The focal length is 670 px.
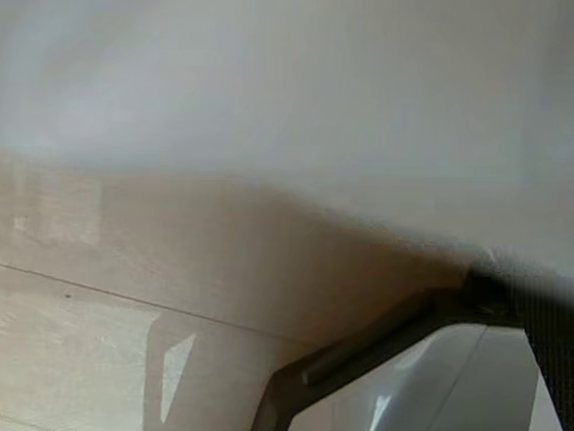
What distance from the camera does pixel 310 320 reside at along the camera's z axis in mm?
781

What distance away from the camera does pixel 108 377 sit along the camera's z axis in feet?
2.624

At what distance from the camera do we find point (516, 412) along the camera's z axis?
1.780 ft

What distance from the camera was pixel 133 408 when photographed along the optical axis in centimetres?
80.9

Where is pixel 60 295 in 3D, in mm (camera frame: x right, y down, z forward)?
(-271, 96, 777)

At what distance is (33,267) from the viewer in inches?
30.31

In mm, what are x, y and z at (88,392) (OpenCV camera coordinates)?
(-244, 218, 804)

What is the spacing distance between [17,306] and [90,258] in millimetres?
115

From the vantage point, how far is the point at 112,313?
78.2cm

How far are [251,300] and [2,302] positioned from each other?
0.998 ft

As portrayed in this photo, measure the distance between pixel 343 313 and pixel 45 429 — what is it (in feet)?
1.307

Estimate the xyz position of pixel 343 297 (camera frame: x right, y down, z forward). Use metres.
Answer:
(0.059, 0.090, 0.774)

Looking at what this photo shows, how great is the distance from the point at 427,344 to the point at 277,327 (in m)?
0.284

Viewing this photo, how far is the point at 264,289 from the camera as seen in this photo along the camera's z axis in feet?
2.537

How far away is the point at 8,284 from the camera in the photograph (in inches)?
30.52

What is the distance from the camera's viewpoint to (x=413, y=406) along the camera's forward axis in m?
0.536

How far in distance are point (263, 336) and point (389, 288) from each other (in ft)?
0.493
